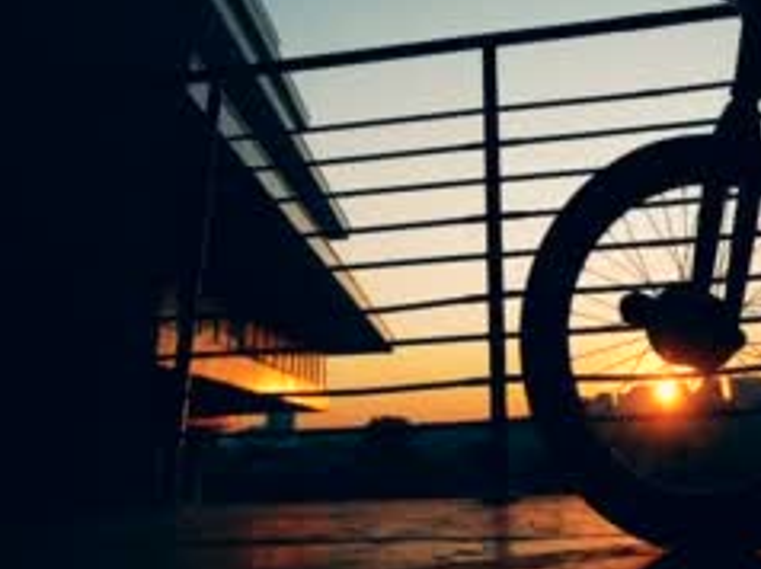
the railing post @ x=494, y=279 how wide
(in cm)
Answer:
3.6
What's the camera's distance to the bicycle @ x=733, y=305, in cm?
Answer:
149.2
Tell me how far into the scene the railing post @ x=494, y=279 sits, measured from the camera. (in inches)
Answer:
92.1
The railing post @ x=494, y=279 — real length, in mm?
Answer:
1020
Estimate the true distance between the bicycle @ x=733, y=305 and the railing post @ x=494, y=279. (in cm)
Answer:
93.4
